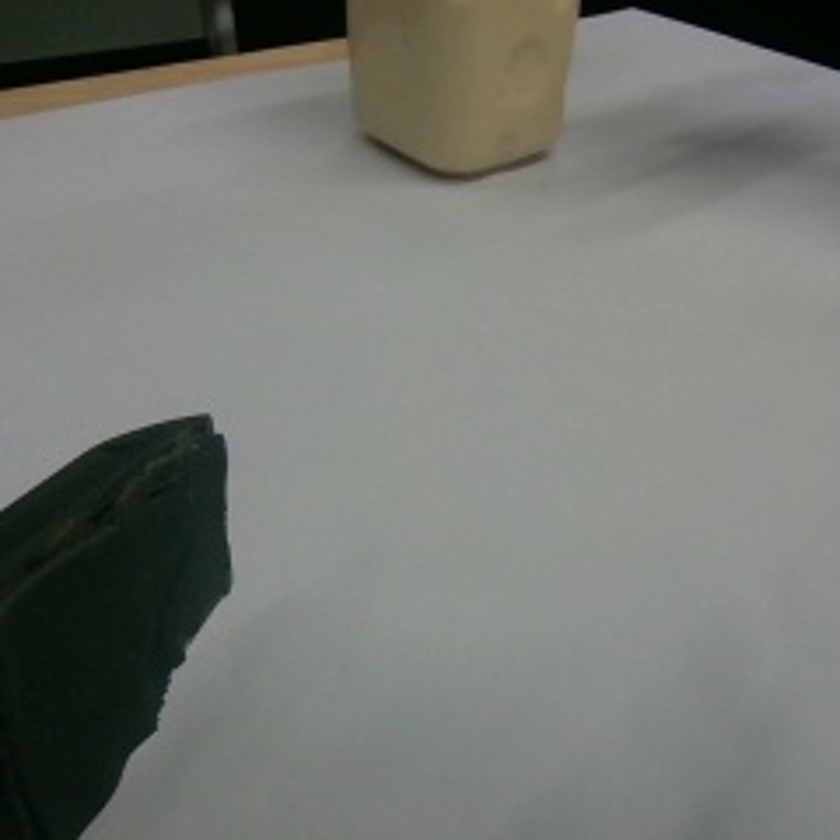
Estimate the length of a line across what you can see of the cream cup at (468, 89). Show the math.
True size ~ 9.9 cm
Edges: (351, 89), (565, 89)
Apparent size = 565 - 351 = 214 px
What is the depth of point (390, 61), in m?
0.328
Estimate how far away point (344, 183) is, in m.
0.337
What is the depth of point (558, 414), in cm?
23.2
